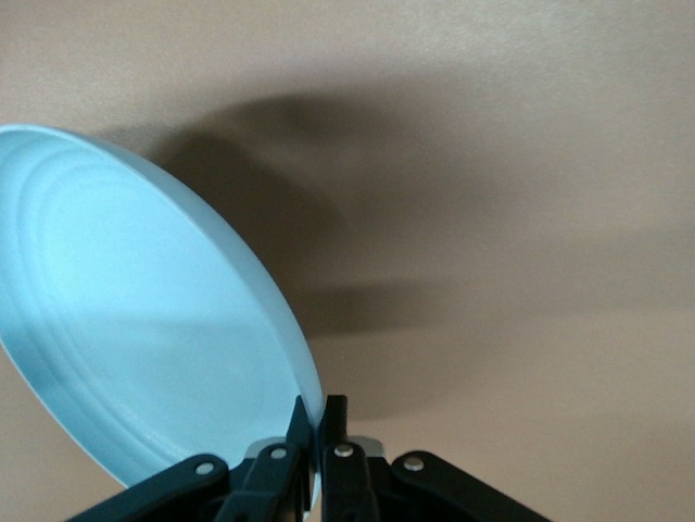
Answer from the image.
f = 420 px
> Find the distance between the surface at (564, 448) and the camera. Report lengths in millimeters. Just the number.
263
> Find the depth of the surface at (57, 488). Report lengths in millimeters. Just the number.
349
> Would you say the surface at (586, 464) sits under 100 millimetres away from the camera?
no
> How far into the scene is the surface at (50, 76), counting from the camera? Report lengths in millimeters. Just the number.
210
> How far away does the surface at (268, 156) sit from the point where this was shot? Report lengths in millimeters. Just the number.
212
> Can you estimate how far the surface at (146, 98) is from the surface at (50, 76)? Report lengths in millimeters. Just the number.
51
